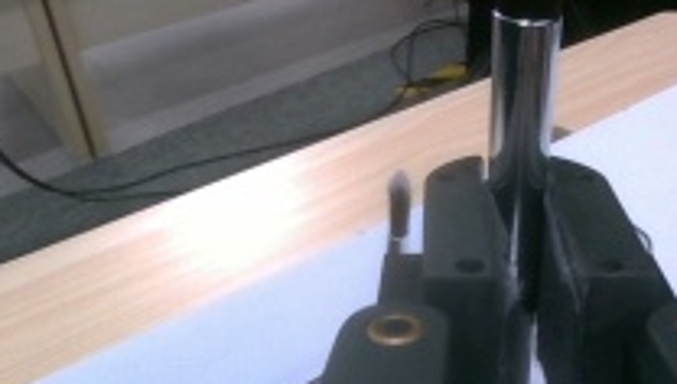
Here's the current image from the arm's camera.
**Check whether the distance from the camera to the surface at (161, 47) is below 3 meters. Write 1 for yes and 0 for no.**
1

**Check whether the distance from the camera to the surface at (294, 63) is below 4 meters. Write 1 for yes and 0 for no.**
1

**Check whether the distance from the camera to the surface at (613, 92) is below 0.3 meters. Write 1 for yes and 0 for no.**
0

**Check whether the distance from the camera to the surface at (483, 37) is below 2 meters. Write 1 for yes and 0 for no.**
1

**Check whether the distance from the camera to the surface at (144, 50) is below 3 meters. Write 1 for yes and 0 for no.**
1

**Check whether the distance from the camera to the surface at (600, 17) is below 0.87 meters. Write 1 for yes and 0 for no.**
0

